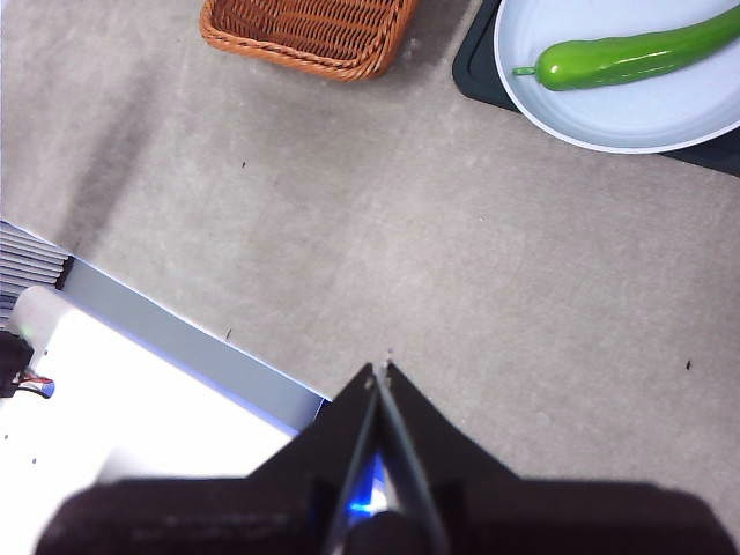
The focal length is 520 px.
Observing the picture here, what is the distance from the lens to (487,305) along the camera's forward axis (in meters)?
0.375

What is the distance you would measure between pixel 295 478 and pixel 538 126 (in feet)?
1.104

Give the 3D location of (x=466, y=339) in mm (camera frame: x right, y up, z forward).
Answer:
(63, -46, 375)

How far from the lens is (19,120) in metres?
0.618

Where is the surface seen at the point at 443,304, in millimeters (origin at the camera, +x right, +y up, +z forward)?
(48, -21, 387)

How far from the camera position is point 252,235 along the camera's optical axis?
462 mm

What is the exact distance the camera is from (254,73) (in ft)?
1.630

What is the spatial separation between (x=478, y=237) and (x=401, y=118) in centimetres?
12.3

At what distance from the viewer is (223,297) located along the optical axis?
18.13 inches

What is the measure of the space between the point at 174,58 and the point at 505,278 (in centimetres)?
41.3

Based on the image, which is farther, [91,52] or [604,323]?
[91,52]

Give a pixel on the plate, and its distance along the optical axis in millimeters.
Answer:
[624, 121], 360 millimeters

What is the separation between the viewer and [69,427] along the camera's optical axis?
49.9 centimetres

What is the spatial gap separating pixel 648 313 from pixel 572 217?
80 mm

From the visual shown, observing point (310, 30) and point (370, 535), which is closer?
point (370, 535)

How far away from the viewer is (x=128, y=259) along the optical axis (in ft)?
1.675

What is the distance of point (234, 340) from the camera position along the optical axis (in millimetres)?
448

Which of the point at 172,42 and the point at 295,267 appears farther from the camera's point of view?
the point at 172,42
